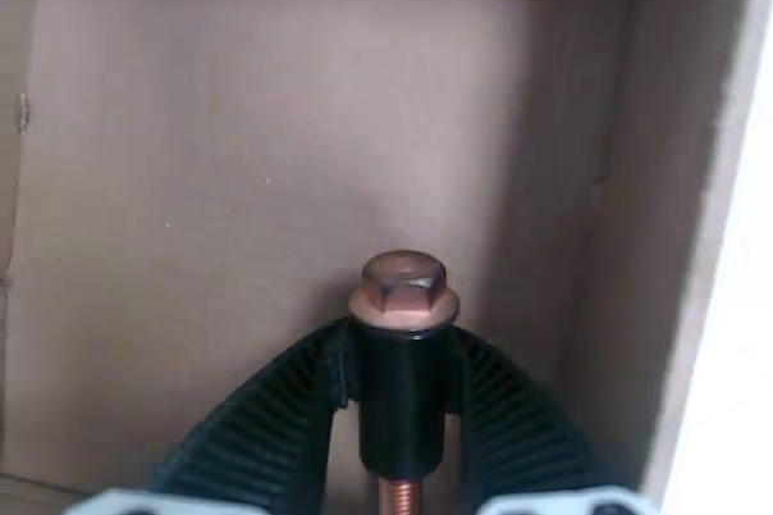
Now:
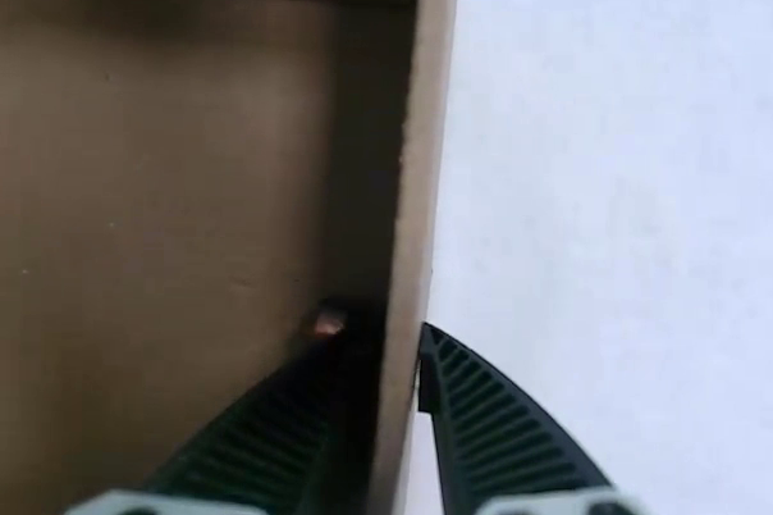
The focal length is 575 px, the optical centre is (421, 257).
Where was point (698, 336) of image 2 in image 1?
out of view
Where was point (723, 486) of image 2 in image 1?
out of view
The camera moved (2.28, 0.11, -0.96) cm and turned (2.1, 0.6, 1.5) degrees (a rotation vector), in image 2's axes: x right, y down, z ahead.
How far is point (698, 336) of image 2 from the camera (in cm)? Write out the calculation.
Match in image 1: out of view, so can't triangulate
Depth by eye ≈ 14.0 cm
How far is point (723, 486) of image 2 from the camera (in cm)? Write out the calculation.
Match in image 1: out of view, so can't triangulate
Depth by eye ≈ 14.1 cm
